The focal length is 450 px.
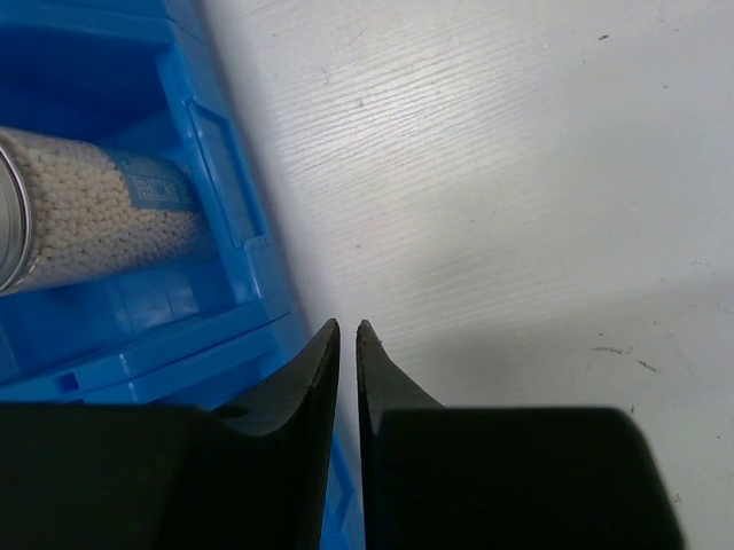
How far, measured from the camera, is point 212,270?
0.278 meters

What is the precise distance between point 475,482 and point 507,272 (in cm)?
22.6

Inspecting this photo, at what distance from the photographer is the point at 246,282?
0.707 feet

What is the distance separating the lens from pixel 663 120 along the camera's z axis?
0.726 ft

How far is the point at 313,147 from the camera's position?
258 mm

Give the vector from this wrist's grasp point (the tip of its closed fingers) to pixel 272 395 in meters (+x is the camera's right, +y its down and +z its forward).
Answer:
(-0.012, 0.005, -0.064)

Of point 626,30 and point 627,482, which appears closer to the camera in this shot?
point 627,482

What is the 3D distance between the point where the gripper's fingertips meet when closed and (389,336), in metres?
0.117

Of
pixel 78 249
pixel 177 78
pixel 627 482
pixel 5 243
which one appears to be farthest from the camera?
pixel 177 78

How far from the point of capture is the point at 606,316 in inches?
9.39

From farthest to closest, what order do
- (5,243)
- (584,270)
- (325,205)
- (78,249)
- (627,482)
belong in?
(325,205)
(584,270)
(78,249)
(5,243)
(627,482)

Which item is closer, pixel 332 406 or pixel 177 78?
pixel 332 406

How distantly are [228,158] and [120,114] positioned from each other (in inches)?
3.34

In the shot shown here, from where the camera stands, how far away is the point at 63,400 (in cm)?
17.9

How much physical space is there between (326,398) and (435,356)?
0.148 meters

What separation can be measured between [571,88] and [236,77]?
7.28 inches

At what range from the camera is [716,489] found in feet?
0.784

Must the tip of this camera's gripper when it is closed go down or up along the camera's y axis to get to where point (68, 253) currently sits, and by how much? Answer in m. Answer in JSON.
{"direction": "up", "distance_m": 0.026}

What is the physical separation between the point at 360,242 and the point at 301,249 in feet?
0.119

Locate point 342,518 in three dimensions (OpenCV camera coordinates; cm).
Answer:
(-1.3, 12.2, 22.9)

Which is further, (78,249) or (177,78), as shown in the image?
(177,78)

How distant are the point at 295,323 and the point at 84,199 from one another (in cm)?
11.7

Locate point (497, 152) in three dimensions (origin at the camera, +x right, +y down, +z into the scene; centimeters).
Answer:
(6.9, -6.9, 23.9)

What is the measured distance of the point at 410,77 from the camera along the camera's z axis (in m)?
0.242

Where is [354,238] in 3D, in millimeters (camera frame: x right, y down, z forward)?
(-7, -25, 260)

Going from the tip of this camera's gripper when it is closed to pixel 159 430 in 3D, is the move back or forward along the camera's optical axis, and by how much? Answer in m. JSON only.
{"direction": "back", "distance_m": 0.115}

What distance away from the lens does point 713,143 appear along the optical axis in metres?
0.218
